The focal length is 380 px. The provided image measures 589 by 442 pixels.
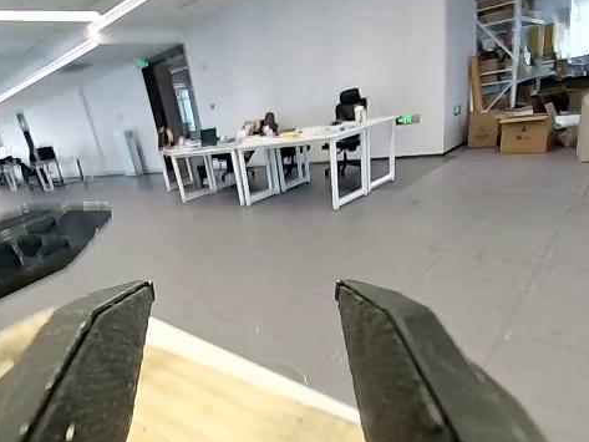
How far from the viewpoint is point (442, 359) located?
62 mm

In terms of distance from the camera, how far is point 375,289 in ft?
0.286

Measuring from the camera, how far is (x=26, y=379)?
53 millimetres

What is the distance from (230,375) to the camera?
44.8 centimetres

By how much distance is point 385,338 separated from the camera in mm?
72

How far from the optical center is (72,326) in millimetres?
63

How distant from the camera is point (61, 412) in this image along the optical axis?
51 millimetres

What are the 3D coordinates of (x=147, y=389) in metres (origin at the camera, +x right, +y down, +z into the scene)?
(-0.182, 0.208, 0.432)

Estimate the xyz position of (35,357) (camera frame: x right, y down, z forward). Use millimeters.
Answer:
(-43, 23, 57)

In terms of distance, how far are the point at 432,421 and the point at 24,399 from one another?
0.061 meters

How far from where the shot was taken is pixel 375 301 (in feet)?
0.256

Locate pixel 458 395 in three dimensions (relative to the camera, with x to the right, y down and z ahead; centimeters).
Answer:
(2.4, 2.6, 5.7)

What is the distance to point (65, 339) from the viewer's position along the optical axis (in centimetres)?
6.1
